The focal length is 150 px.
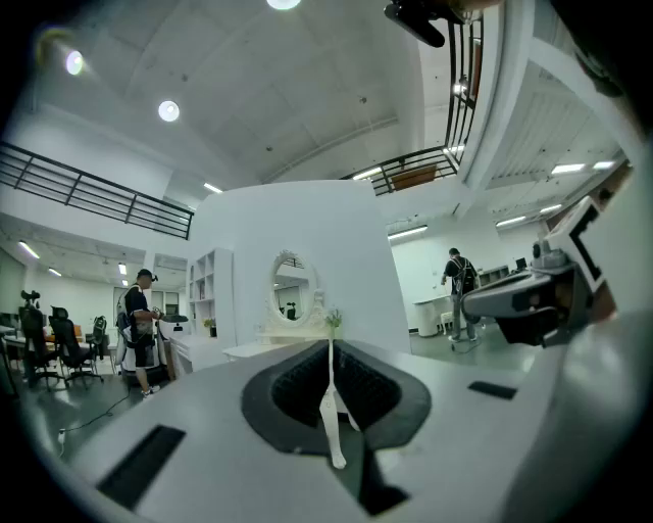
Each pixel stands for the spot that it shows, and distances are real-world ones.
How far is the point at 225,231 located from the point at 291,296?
1697 millimetres

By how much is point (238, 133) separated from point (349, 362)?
19.153 feet

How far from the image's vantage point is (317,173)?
204.89 inches

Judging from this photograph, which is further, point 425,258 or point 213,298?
point 425,258

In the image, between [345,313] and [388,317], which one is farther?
[345,313]

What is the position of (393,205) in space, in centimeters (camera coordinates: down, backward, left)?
(-111.0, -279.5, -129.6)

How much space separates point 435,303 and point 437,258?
3.619 ft

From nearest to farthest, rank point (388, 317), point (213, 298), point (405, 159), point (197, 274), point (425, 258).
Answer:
point (388, 317)
point (213, 298)
point (197, 274)
point (405, 159)
point (425, 258)

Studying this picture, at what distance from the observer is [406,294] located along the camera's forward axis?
3.556 metres

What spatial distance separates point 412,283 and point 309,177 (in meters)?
4.972

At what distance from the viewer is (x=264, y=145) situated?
4.081 m

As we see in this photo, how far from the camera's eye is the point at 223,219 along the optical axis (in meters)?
2.288

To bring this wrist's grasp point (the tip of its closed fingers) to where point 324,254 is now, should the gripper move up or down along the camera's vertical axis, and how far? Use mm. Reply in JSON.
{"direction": "up", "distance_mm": 114}

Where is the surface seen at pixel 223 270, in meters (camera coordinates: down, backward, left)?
(0.107, -1.778, 1.350)

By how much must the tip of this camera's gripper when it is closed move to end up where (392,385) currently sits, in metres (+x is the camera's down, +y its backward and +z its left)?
(-0.002, 0.059, -0.019)

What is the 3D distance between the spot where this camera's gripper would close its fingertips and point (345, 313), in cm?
109.4

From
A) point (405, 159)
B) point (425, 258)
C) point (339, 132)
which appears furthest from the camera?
point (339, 132)

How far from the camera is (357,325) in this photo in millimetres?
1084

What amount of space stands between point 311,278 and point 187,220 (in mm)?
4292

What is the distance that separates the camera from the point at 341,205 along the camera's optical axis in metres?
1.331

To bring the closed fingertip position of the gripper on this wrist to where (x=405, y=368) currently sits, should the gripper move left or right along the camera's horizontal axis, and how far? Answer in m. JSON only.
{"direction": "right", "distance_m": 0.029}

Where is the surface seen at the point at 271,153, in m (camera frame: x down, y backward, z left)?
(-3.719, -4.459, 1.910)

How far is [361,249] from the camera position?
46.33 inches

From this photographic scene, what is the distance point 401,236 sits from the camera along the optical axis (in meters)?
3.813

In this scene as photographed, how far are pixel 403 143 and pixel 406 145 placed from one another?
0.125 metres

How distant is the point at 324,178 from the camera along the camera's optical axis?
533.2 cm
